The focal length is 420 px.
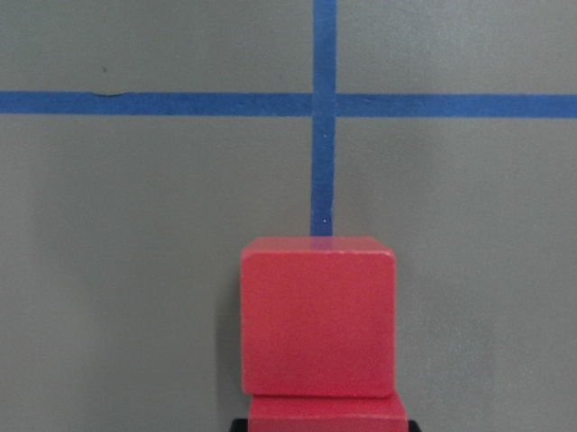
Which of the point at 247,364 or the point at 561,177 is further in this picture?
the point at 561,177

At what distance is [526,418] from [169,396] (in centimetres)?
16.4

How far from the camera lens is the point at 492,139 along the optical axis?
0.589 ft

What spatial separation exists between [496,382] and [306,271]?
0.119 metres

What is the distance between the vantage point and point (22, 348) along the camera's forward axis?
0.197 metres

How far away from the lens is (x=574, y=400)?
186mm

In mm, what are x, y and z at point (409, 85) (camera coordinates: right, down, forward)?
(52, -56, 180)

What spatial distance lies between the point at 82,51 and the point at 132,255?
9.4 cm

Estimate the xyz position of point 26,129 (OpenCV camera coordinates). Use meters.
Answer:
(-0.120, -0.039, 0.189)

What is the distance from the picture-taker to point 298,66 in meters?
0.181

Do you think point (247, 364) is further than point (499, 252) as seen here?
No

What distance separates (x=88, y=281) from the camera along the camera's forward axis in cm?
19.3

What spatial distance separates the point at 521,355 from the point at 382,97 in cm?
13.1

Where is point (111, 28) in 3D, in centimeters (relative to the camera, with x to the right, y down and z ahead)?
(-7.9, -8.3, 18.4)

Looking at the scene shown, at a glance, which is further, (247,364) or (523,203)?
(523,203)

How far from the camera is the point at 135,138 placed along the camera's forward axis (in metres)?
0.187

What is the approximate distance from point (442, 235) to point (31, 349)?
0.199 metres

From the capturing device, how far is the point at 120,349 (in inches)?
7.66

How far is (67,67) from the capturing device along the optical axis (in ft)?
0.610

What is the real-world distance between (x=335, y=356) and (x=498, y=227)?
9.9cm

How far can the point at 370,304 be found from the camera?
0.435ft
